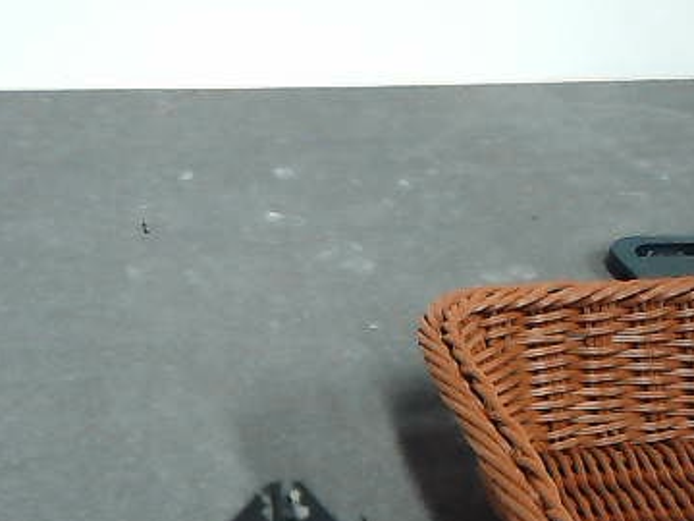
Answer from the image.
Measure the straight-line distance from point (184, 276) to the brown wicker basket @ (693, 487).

They're about 260 mm apart.

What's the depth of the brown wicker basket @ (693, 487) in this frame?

316 mm from the camera.

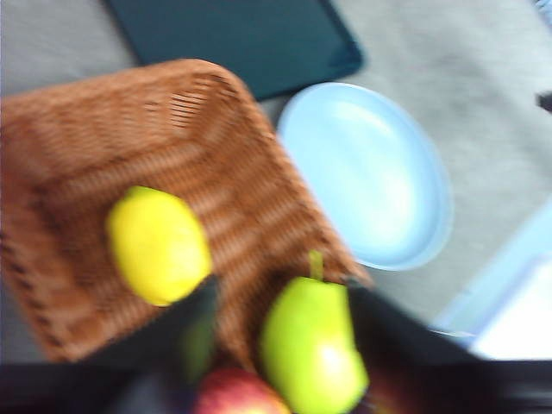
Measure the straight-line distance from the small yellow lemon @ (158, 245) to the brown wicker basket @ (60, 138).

They're about 102 mm apart.

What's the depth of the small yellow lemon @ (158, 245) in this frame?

237 mm from the camera.

